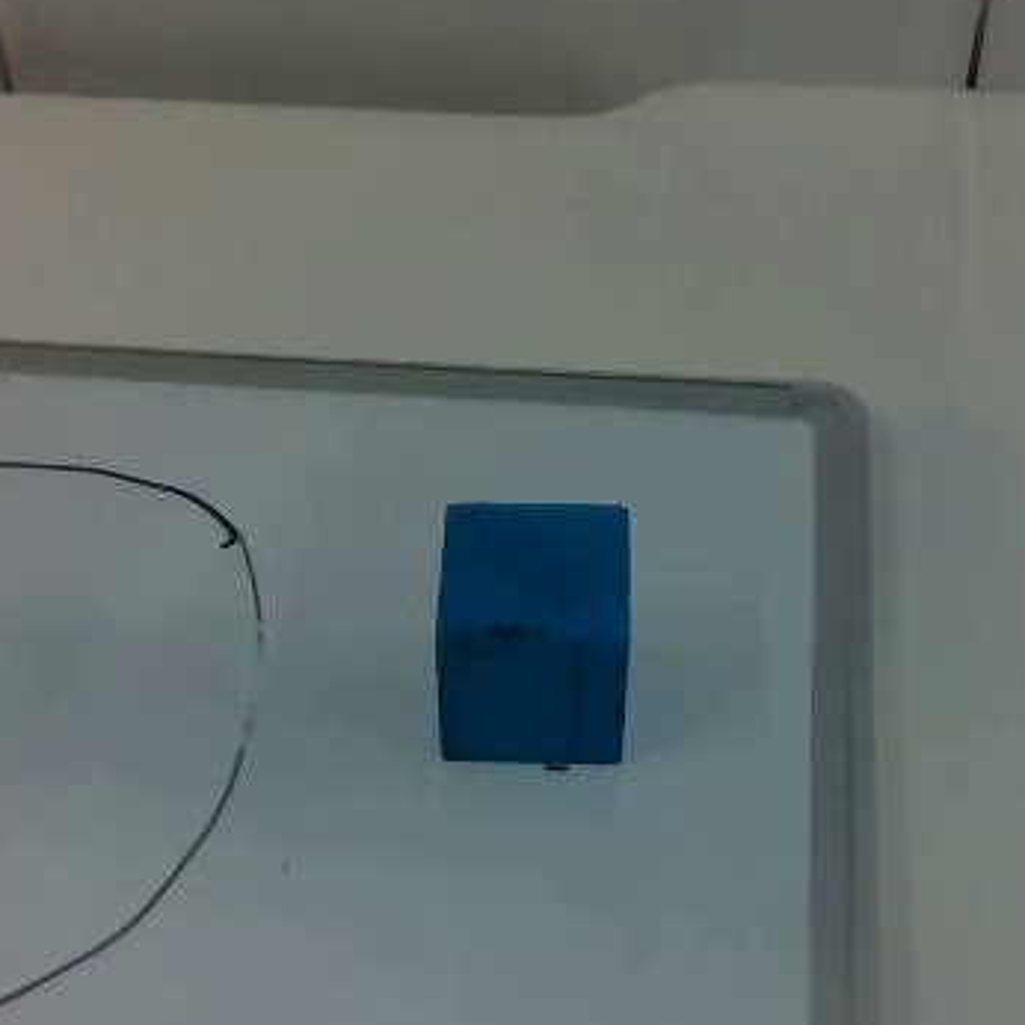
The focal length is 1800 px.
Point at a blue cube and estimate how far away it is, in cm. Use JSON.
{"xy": [531, 599], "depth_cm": 45.9}
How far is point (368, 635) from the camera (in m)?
0.525
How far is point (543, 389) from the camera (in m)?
0.599
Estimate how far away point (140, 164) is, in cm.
69.8
